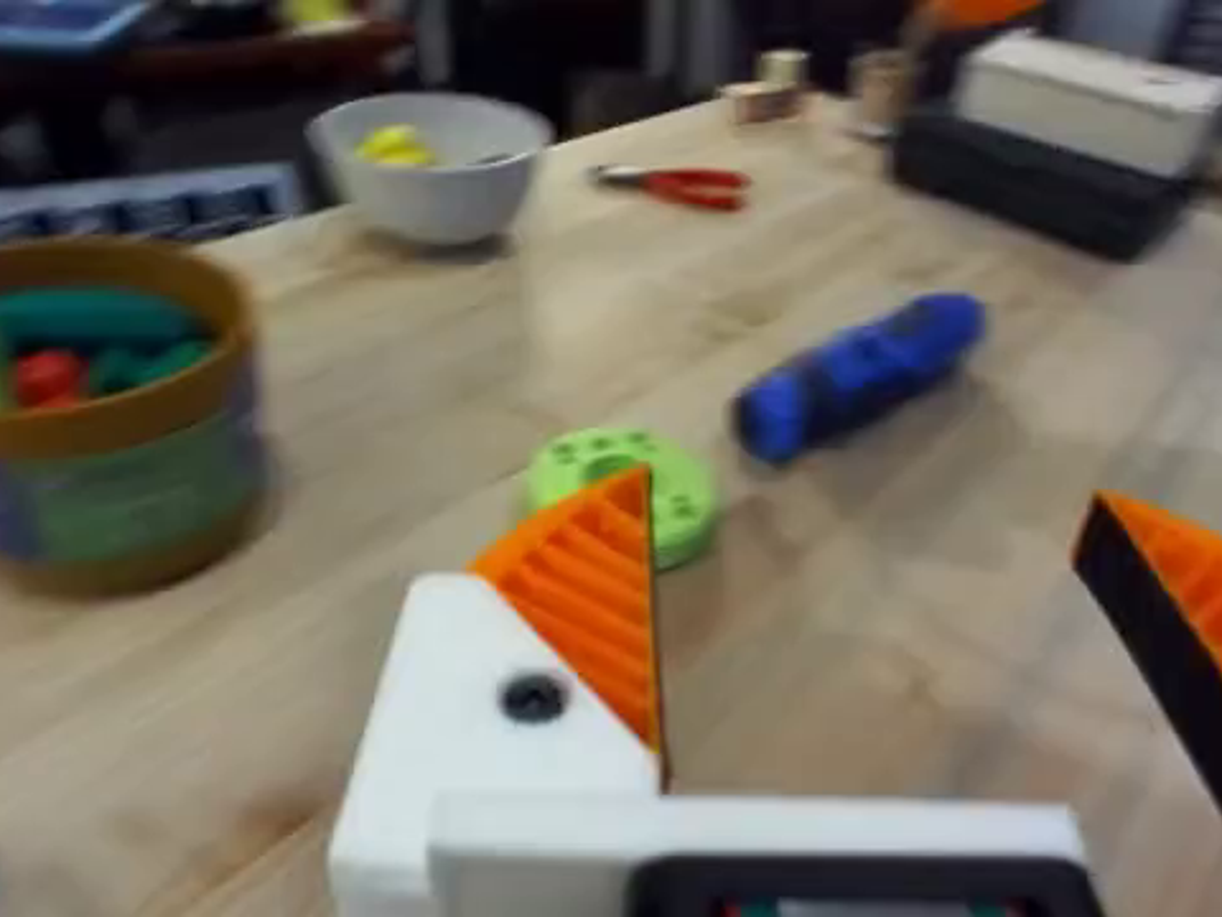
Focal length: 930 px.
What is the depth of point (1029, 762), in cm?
35.4
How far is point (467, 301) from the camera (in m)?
0.593
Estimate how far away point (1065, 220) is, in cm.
76.1
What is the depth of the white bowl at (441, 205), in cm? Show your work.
Physical size ~ 13.0 cm
Opposite edges: (329, 168), (533, 168)
Apparent size = 533 - 329 = 204 px
Distance = focal length * physical size / apparent size = 930 * 13.0 / 204 = 59.3 cm
